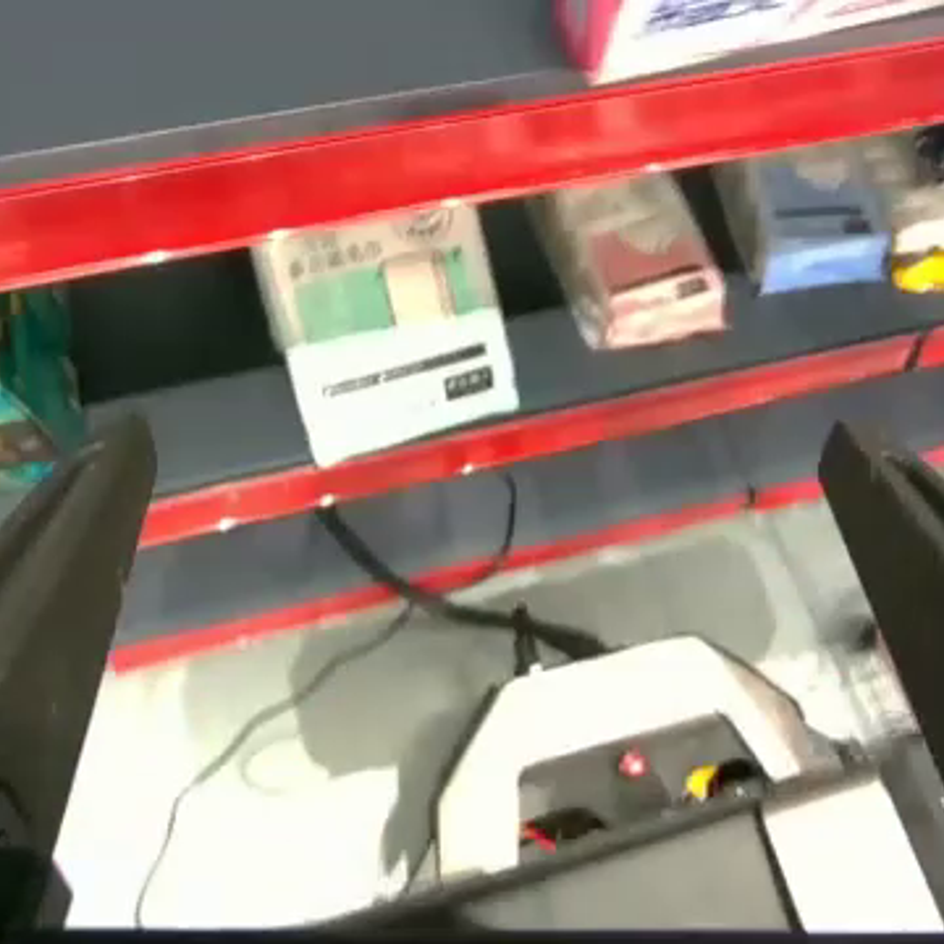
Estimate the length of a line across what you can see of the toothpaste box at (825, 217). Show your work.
Real span ≈ 14.8 cm
Edge pixels: (731, 235), (881, 207)
Apparent span = √((881 - 731)² + (235 - 207)²) = 153 px
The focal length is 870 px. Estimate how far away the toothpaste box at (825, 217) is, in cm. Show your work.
Distance from the camera = focal length · real span / apparent span = 870 · 14.8 / 153 = 84.2 cm
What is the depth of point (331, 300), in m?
0.635
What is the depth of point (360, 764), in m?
1.087
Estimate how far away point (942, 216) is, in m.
0.805
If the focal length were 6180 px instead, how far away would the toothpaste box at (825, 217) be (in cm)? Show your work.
Distance from the camera = focal length · real span / apparent span = 6180 · 14.8 / 153 = 597.8 cm
